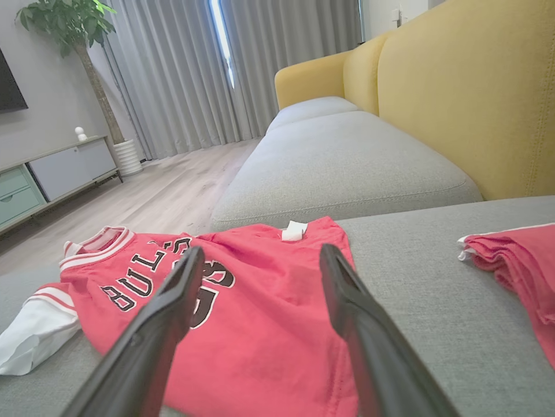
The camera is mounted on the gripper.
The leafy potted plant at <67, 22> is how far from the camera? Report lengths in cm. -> About 264.9 cm
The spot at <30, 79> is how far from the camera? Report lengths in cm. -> About 241.1 cm
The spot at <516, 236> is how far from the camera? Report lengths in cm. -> About 22.0 cm
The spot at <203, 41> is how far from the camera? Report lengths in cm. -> About 335.6 cm
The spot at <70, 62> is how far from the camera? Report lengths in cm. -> About 291.8 cm
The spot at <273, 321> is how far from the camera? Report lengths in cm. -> About 22.0 cm
